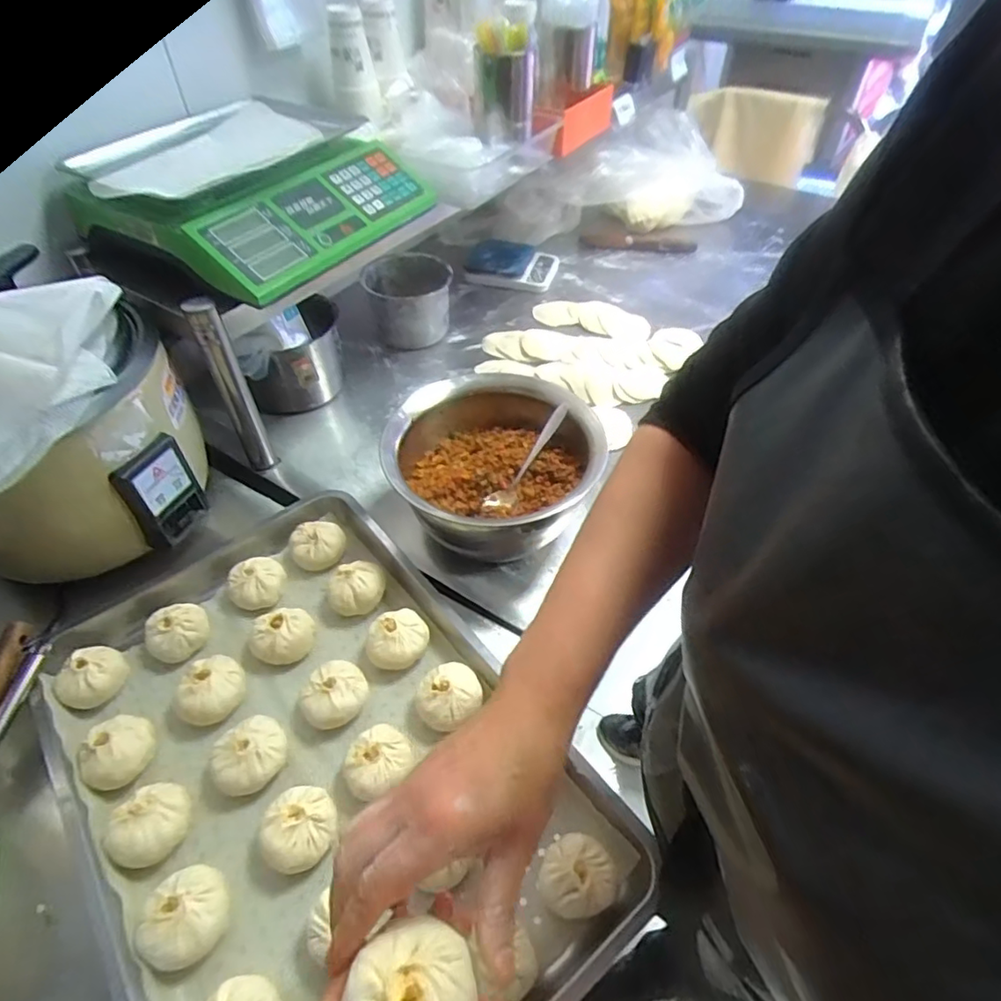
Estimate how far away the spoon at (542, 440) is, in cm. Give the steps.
Edges: (568, 406), (485, 511)
Actual size parallel to the image plane ≈ 16.6 cm
Apparent size = √((568 − 485)² + (511 − 406)²) = 134 px
Focal length ≈ 600 px
Depth = focal length × actual size / apparent size = 600 × 16.6 / 134 = 74.3 cm
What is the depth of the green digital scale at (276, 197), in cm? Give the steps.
Edges: (88, 256), (398, 158)
Actual size parallel to the image plane ≈ 43.5 cm
Apparent size = √((398 − 88)² + (256 − 158)²) = 325 px
Depth = focal length × actual size / apparent size = 600 × 43.5 / 325 = 80.3 cm
